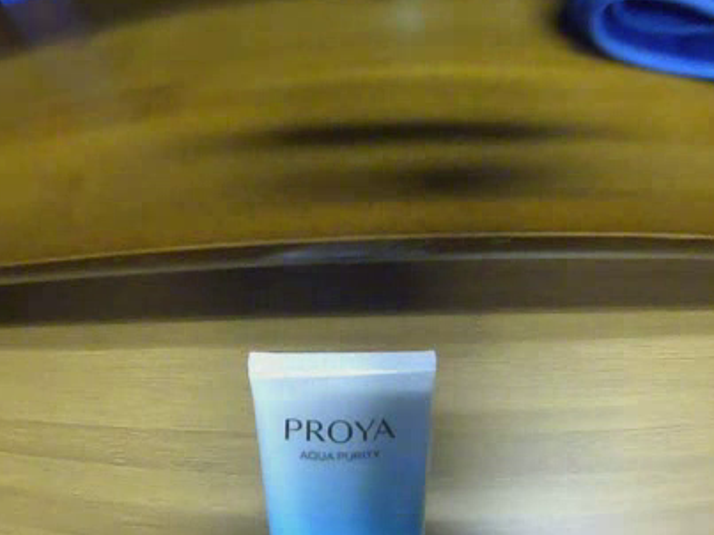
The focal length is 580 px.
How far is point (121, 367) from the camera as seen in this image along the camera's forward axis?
0.259 metres

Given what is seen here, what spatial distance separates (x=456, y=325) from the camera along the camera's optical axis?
25.0cm

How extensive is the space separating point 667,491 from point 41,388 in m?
0.303

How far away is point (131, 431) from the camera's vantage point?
0.801 ft

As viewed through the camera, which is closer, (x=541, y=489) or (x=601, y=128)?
(x=601, y=128)

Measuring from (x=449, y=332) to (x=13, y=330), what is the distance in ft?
0.752

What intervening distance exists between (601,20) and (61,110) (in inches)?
6.90

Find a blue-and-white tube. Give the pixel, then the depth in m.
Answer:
[342,525], 0.102 m

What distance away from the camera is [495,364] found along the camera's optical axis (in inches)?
9.47

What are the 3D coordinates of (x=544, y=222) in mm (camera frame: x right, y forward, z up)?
(45, 135, 13)

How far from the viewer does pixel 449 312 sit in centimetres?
25.4

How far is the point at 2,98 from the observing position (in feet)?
0.630

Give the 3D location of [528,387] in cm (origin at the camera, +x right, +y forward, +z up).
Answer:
(7.4, 23.5, -5.7)

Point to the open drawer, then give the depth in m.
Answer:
(624, 489), 0.209 m

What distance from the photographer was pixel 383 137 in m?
0.153

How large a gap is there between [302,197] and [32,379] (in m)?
0.210

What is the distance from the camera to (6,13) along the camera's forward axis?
0.237 m

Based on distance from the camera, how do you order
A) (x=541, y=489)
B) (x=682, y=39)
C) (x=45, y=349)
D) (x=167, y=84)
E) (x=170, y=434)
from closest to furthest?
(x=682, y=39) → (x=167, y=84) → (x=541, y=489) → (x=170, y=434) → (x=45, y=349)

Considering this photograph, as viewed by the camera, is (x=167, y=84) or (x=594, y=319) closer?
(x=167, y=84)
